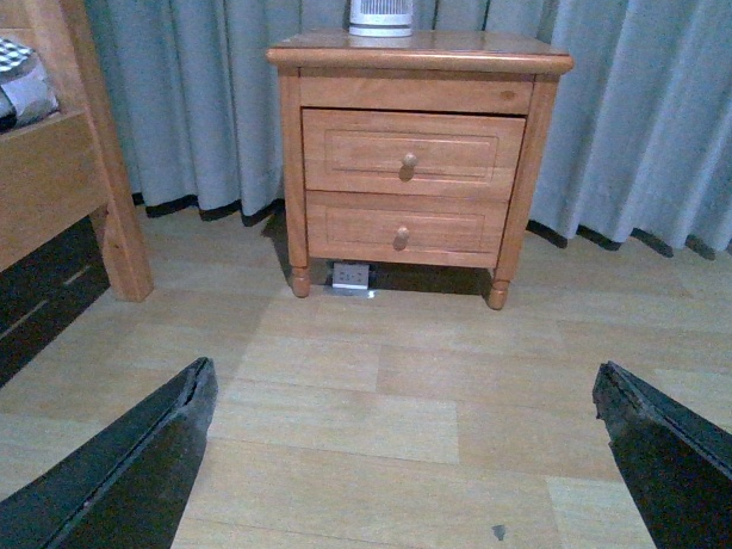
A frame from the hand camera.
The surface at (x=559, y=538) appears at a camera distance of 23 inches.
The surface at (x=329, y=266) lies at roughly 44 inches from the camera.
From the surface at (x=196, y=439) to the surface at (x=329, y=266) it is 41 inches.
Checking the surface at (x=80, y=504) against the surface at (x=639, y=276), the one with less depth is the surface at (x=80, y=504).
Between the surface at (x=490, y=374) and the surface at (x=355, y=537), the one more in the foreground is the surface at (x=355, y=537).
